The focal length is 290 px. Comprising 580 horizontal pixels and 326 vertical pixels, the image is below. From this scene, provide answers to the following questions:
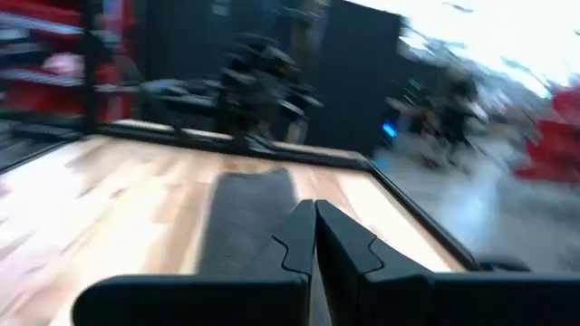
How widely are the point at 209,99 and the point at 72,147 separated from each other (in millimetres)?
725

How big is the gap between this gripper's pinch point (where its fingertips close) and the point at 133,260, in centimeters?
31.1

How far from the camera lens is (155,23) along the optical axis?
2.521 meters

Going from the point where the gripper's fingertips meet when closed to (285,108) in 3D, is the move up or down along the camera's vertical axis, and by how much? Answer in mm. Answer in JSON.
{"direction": "up", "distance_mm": 135}

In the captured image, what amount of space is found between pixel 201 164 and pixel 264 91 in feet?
0.746

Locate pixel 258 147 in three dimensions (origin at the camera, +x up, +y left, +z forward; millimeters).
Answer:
(45, 81, 789)

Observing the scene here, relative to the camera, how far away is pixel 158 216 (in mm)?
431

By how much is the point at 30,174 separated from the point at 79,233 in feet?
0.686

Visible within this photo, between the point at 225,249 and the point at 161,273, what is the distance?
8.6 cm

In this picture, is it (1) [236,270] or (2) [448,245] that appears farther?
(2) [448,245]

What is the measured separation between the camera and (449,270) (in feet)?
1.440

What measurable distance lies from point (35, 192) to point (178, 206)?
0.201 m

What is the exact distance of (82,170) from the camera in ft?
1.711

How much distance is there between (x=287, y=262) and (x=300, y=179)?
0.626 metres

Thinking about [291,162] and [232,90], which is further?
[291,162]

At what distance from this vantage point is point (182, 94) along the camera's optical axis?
1.230 metres

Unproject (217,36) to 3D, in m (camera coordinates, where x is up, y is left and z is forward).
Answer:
(1.127, 0.635, 2.594)

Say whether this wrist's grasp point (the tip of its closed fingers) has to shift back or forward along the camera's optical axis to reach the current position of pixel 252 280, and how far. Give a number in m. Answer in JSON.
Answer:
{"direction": "back", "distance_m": 0.074}

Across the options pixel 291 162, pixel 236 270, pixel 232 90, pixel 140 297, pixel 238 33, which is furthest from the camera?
pixel 238 33

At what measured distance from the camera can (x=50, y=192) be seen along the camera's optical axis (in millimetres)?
436

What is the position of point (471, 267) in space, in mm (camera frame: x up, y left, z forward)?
(-156, -275, 440)

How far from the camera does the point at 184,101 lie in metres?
1.194

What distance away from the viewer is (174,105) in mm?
1188

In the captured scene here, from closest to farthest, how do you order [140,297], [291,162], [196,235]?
[140,297], [196,235], [291,162]

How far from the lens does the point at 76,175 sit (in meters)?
0.503

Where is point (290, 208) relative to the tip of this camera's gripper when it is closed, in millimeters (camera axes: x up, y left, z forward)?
(-40, 9, 277)

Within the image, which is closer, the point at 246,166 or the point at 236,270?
the point at 236,270
